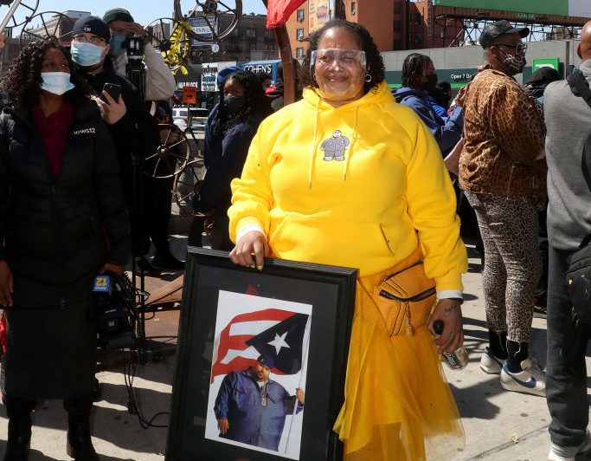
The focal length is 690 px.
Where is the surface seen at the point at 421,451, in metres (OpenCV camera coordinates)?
(0.42, 0.73, 2.28)

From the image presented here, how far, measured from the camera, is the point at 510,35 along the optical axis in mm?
3920

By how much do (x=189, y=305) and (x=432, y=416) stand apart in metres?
0.92

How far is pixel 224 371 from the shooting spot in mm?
2262

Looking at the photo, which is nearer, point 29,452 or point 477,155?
point 29,452

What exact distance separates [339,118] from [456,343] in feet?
2.85

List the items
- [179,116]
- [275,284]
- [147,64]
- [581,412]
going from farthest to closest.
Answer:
[179,116]
[147,64]
[581,412]
[275,284]

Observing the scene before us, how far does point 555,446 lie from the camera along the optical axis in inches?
120

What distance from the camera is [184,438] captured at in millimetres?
2299

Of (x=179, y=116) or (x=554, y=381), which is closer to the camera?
(x=554, y=381)

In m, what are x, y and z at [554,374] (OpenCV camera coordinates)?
(1.13, 0.63, 3.00)

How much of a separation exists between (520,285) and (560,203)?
1119mm

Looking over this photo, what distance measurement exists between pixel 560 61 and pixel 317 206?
95.2 ft

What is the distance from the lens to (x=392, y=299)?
223cm

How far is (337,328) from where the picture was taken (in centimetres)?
213

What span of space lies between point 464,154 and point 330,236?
6.84 feet

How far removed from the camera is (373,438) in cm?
223

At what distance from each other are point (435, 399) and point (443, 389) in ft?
0.17

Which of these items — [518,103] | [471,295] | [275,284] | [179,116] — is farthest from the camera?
[179,116]

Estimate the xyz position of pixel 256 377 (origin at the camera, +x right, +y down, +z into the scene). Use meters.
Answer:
(-0.13, 0.48, 2.23)

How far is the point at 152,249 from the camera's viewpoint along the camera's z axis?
7.97m

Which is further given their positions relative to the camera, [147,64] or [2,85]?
[147,64]

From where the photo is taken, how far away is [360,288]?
2.26 m
